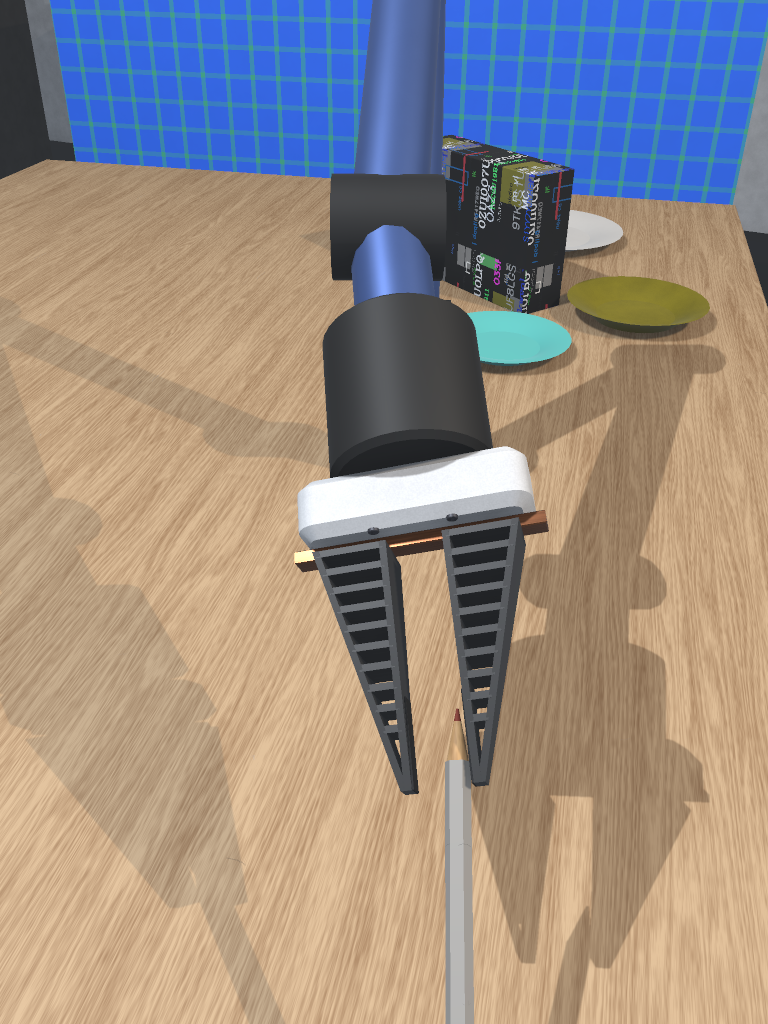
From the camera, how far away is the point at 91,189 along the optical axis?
4.930 feet

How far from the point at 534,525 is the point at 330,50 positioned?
143.2cm

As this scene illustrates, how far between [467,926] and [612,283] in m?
0.906

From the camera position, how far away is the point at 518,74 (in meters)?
1.534

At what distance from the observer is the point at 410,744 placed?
0.366 metres

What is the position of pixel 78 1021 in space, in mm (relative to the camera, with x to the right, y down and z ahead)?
(-127, 212, 389)

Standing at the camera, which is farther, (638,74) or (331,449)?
(638,74)

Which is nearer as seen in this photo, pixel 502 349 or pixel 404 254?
pixel 404 254

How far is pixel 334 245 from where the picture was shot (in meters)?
0.461

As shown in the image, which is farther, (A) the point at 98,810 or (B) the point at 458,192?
(B) the point at 458,192

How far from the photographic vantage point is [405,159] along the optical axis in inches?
18.84

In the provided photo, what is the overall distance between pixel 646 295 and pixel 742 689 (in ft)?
2.135

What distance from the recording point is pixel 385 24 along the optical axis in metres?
0.524

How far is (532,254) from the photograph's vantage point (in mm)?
1023

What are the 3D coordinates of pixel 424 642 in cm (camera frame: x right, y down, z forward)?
(2.6, 8.2, 59.0)

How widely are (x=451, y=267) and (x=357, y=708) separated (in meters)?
0.725

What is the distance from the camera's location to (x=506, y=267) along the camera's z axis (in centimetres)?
105.1
